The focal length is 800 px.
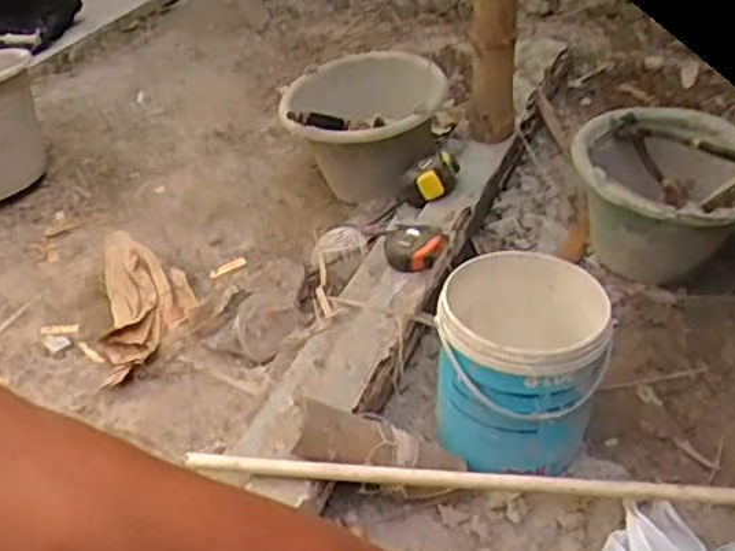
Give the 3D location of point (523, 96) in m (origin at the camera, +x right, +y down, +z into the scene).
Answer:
(0.277, -0.319, 1.414)

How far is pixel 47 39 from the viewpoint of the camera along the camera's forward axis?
1886mm

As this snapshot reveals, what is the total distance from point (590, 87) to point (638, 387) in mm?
780

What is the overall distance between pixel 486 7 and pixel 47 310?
2.529ft

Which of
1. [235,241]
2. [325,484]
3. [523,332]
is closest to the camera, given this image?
[325,484]

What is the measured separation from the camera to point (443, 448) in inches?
34.20

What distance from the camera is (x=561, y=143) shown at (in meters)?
1.37

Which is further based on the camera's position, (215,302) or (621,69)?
(621,69)

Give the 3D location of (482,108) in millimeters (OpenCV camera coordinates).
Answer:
(181, -264, 1256)

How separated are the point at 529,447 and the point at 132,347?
543 mm

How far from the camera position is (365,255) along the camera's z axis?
110.1 cm

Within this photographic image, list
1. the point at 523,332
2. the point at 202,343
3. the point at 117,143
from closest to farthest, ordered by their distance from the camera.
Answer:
the point at 523,332 < the point at 202,343 < the point at 117,143

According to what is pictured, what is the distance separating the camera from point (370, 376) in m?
0.89

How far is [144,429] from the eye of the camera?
37.67 inches

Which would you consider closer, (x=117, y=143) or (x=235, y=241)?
(x=235, y=241)

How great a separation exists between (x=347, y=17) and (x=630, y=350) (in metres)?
1.30

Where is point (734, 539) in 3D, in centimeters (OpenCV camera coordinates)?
(35.7, 25.7, 76.9)

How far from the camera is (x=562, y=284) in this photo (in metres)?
0.88

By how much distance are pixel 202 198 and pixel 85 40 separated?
88.6 centimetres

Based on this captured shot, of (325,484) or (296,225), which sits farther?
(296,225)

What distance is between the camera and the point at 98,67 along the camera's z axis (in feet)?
6.00

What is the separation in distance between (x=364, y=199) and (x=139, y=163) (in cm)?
48.3

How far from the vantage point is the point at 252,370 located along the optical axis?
1.02 m
